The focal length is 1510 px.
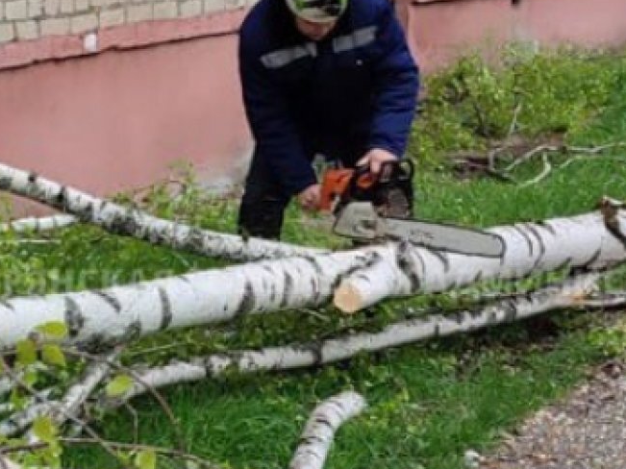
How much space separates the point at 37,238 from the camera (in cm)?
591

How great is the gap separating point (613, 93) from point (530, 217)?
4512 millimetres

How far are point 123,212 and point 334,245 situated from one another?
117 cm

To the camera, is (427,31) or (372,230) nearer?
(372,230)

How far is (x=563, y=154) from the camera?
9.48m

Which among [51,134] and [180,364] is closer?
[180,364]

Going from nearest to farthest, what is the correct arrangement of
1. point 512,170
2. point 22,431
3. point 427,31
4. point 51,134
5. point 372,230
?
point 22,431 < point 372,230 < point 51,134 < point 512,170 < point 427,31

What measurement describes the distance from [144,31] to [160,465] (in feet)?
15.2

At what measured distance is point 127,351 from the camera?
4.88 m

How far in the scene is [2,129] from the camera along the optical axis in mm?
7401

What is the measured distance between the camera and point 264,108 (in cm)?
560

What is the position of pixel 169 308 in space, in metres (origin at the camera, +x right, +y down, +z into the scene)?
(-0.41, 0.22, 4.38)

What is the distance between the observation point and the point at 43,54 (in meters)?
7.65

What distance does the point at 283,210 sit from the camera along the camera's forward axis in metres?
6.20

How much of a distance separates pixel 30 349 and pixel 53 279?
2649 mm

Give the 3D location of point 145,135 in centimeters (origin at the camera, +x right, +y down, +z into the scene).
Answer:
(-94, -55, 847)

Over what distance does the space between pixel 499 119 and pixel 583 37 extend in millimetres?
4759

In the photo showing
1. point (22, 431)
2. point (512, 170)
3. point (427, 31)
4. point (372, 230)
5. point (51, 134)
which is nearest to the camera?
point (22, 431)

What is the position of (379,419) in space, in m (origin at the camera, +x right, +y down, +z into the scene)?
(0.22, 0.60, 4.91)

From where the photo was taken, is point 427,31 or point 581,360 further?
point 427,31

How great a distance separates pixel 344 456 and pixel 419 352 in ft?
3.32

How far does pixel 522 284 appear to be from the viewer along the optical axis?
6025 millimetres

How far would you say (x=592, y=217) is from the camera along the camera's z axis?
579 cm
